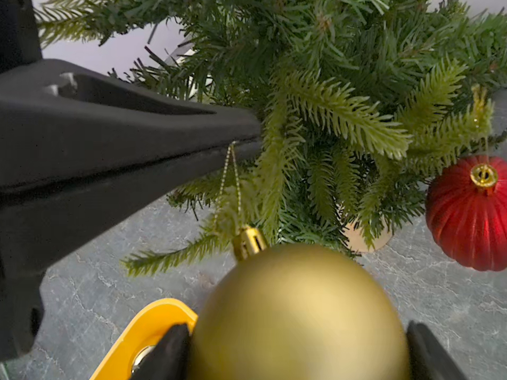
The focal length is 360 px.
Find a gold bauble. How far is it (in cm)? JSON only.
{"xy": [297, 370], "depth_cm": 7.0}
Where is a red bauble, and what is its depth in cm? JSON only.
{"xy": [486, 208], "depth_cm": 16.9}
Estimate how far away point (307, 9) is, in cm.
20.0
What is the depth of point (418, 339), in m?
0.08
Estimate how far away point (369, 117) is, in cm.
15.6
